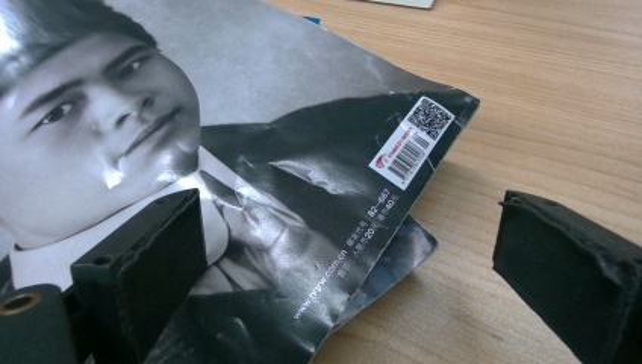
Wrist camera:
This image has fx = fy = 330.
[request] What depth would a depth sensor at the camera report for the surface at (262,208) in inches? A rough figure will do. Digits only.
[reply] 4
[request] What depth would a depth sensor at the camera report for the surface at (591,131) in inches? A rough figure will do. Digits only.
[reply] 6
[request] What depth would a depth sensor at the camera report for the surface at (621,220) in inches? A rough figure will do. Digits only.
[reply] 5
[request] What depth would a depth sensor at the camera report for the surface at (209,94) in inches? A rough figure will do. Digits only.
[reply] 5
[request] What depth would a depth sensor at the camera report for the surface at (132,99) in inches? A rough figure will do. Digits only.
[reply] 5
